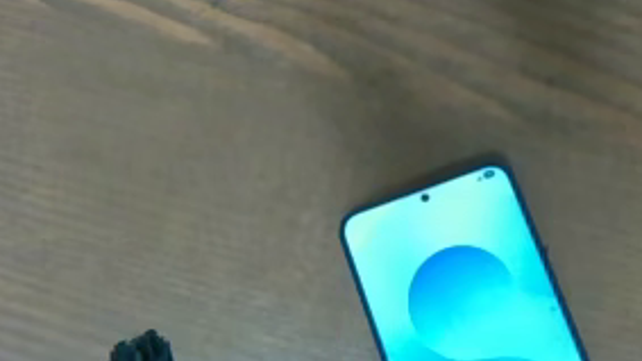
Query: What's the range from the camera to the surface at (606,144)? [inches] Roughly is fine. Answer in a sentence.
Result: In this image, the depth of the surface at (606,144) is roughly 12 in.
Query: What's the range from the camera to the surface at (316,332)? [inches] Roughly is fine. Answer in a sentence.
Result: In this image, the depth of the surface at (316,332) is roughly 12 in.
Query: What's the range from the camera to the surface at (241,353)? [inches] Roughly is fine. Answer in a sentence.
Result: In this image, the depth of the surface at (241,353) is roughly 12 in.
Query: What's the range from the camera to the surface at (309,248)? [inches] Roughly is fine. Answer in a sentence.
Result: In this image, the depth of the surface at (309,248) is roughly 12 in.
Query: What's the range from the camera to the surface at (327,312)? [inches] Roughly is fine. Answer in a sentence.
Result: In this image, the depth of the surface at (327,312) is roughly 12 in.
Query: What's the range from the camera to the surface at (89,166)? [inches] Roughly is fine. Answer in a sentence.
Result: In this image, the depth of the surface at (89,166) is roughly 13 in.
